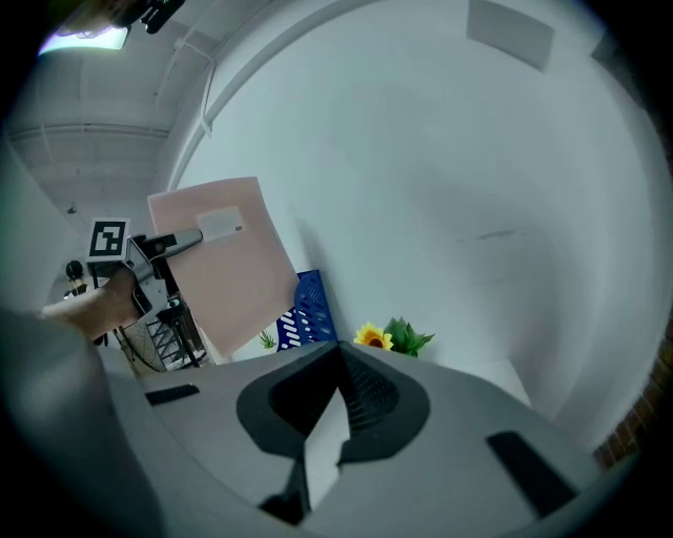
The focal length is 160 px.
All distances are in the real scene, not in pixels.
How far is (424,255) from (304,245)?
0.305m

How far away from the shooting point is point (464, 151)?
9.02 inches

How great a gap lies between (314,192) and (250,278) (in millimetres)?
267

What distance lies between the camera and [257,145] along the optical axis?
46.2 centimetres

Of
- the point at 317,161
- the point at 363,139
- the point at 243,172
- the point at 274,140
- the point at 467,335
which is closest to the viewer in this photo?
the point at 467,335

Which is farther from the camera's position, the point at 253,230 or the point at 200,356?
the point at 200,356

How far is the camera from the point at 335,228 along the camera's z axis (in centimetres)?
38.5

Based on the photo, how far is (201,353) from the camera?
1597mm

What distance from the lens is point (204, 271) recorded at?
0.232 metres

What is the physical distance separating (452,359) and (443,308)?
0.139 metres

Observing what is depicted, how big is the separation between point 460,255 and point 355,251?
22.6cm

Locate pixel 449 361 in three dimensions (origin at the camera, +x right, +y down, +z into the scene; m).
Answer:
(0.265, 0.229, 0.300)

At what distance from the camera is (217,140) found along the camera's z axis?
0.598 meters

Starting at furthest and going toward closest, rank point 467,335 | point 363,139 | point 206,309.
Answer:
point 363,139
point 467,335
point 206,309

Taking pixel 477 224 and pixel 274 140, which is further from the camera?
pixel 274 140

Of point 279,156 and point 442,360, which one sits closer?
point 442,360

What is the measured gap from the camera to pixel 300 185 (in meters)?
0.411

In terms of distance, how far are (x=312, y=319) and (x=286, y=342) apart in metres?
0.091

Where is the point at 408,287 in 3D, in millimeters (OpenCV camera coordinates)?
(153, 46, 329)

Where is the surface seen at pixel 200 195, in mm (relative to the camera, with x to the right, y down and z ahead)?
(-264, -135, 232)

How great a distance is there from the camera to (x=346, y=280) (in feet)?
1.294

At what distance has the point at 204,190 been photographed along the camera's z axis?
0.237 metres

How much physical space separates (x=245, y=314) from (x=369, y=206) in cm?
34.5
